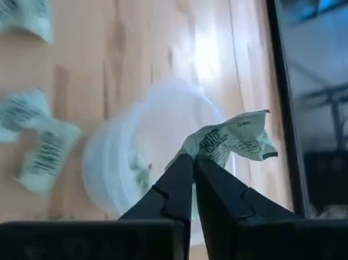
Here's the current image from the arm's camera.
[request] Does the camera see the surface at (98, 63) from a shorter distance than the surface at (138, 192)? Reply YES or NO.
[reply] NO
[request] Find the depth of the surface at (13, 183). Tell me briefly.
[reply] It's roughly 0.175 meters from the lens.
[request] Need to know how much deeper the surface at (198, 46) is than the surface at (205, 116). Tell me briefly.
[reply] It's 0.134 meters deeper.
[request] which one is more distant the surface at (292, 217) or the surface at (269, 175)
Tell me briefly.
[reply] The surface at (269, 175) is deeper.
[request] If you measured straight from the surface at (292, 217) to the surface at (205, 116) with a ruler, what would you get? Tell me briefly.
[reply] It comes to 0.151 meters.
